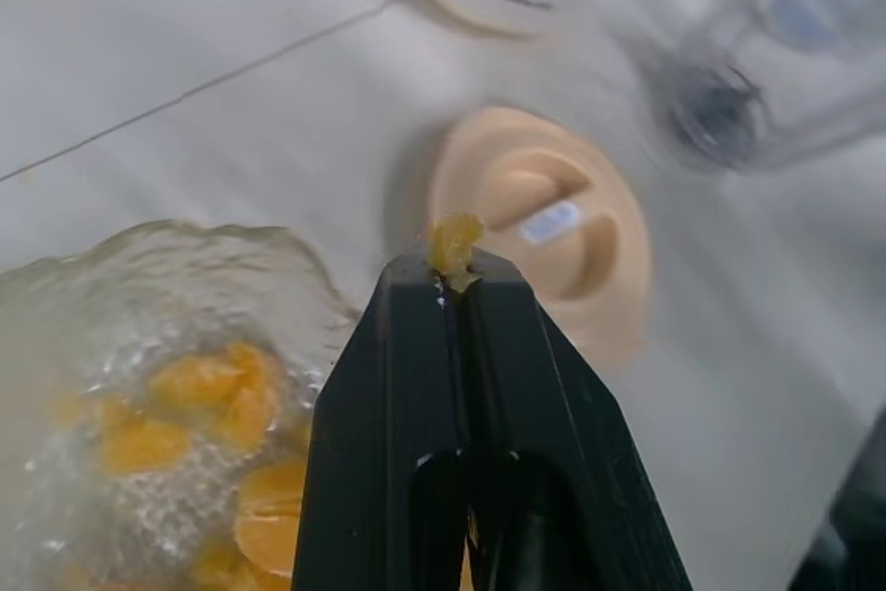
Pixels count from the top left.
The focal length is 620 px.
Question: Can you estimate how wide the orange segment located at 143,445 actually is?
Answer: 1.7 cm

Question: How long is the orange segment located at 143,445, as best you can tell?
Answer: 3.0 cm

